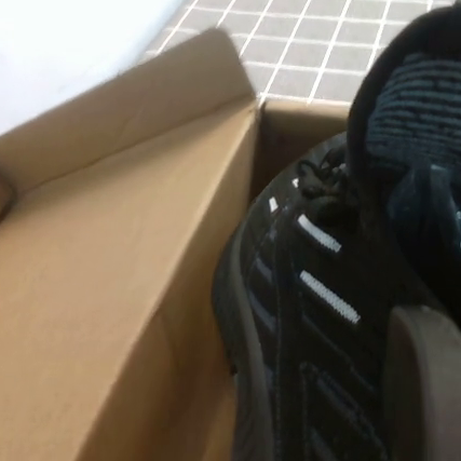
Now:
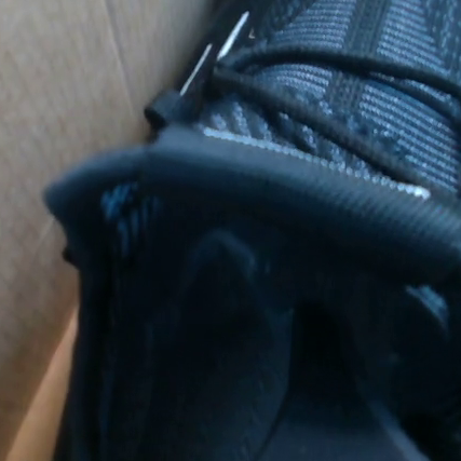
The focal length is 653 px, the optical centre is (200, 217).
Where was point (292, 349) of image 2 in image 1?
moved
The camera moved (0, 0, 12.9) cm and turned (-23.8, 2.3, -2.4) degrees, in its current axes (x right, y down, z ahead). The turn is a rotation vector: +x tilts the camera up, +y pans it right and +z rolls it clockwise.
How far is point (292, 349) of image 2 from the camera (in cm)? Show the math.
Same point in image 1: it moved, so can't triangulate
Depth by eye ≈ 9.1 cm
